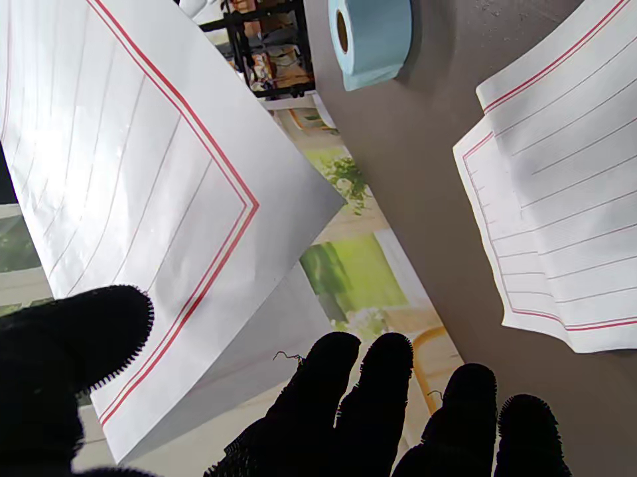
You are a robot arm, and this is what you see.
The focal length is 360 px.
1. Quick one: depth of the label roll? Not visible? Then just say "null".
about 37.2 cm
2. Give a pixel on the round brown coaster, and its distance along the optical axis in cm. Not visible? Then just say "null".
null
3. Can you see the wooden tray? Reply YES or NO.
NO
